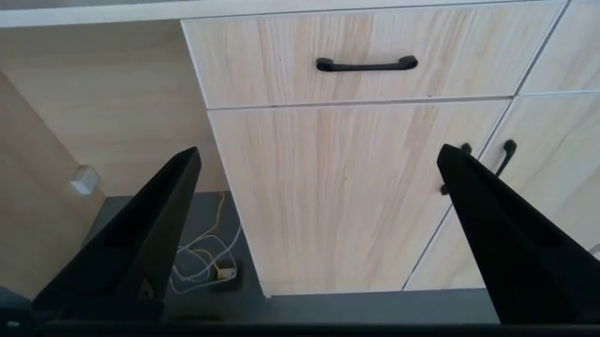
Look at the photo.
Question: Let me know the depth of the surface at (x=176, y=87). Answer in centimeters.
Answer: Looks like 100.9 centimeters.

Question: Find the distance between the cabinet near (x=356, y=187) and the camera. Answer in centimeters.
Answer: I'd say 57.9 centimeters.

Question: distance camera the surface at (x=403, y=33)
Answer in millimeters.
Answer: Looks like 349 millimeters.

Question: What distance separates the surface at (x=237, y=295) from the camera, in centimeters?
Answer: It's about 115.2 centimeters away.

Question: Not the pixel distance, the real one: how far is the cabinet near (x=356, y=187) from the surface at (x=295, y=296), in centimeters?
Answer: Roughly 70.5 centimeters.

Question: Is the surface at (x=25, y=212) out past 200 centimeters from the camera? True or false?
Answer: false

